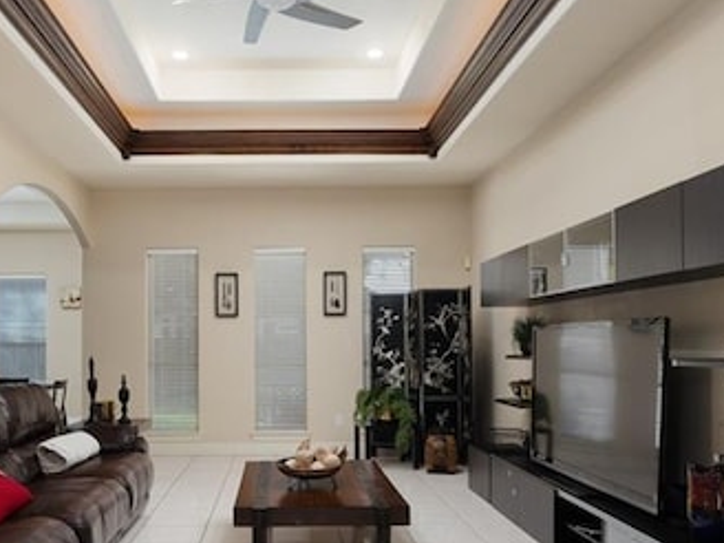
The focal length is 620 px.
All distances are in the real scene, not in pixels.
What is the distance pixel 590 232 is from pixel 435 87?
7.51 feet

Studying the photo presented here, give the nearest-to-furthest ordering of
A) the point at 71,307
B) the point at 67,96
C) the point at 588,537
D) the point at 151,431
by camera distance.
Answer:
the point at 588,537 < the point at 67,96 < the point at 151,431 < the point at 71,307

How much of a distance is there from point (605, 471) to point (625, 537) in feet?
1.73

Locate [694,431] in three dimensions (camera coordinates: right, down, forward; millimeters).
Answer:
(1618, 814, 3268)

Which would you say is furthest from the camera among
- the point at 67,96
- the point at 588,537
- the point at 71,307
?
the point at 71,307

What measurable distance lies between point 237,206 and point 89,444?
3.57 metres

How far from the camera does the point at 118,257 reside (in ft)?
22.0

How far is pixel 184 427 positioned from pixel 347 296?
234cm

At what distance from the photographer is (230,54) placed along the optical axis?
521 centimetres

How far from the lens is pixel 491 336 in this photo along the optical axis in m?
6.45

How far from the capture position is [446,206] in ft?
23.7

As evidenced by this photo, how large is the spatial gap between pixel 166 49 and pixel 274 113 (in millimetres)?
1153

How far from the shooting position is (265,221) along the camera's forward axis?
692 centimetres

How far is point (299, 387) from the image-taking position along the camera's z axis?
6850mm

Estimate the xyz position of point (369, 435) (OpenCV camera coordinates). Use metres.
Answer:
(0.05, 1.72, 6.37)

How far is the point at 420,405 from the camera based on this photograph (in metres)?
6.20

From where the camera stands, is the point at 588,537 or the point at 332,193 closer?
the point at 588,537

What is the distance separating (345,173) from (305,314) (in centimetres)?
160

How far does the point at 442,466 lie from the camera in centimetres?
591

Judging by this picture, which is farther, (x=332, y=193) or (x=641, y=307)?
(x=332, y=193)

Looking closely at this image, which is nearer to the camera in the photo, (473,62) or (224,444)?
(473,62)

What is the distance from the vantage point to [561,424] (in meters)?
4.07

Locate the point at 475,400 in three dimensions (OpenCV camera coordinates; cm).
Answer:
(115, 138, 663)
